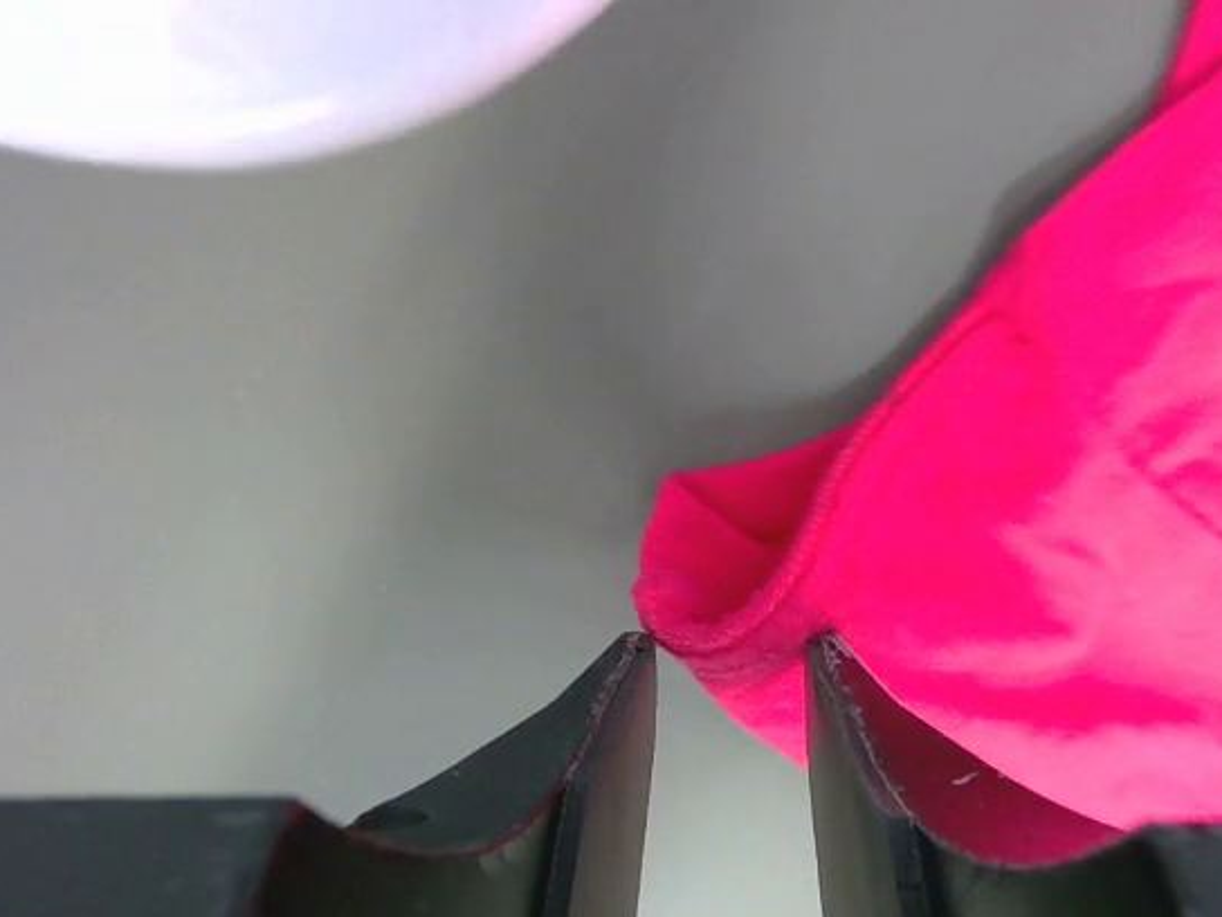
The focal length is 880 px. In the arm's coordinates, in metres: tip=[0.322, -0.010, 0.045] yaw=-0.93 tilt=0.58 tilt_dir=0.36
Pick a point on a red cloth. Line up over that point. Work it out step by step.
Red cloth: pixel (1117, 540)
Going straight down, the gripper lands at: (711, 616)
Offset right in the image: about 0.081 m
Offset up in the image: about 0.011 m
Image right, in the arm's axes = (cos(yaw), sin(yaw)) = (cos(-0.93), sin(-0.93)) = (0.598, -0.802)
Image up, in the arm's axes = (-sin(yaw), cos(yaw)) = (0.802, 0.598)
Move = offset right * image right + offset up * image up = 0.081 * (0.598, -0.802) + 0.011 * (0.802, 0.598) = (0.057, -0.058) m
New position = tip + move = (0.322, -0.010) + (0.057, -0.058) = (0.379, -0.068) m
Distance to move = sqrt(0.057^2 + (-0.058)^2) = 0.081 m
Lined up to begin with (within 0.02 m)? 0.081 >= 0.02, so no
